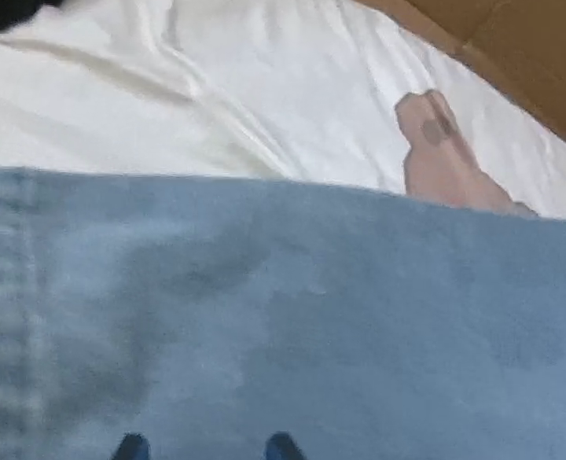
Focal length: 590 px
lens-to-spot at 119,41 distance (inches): 12.0
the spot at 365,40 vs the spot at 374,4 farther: spot at 374,4
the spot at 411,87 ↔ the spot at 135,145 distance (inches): 9.2
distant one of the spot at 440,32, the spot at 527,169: spot at 440,32
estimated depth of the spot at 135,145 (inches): 11.0
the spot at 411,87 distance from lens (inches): 16.8
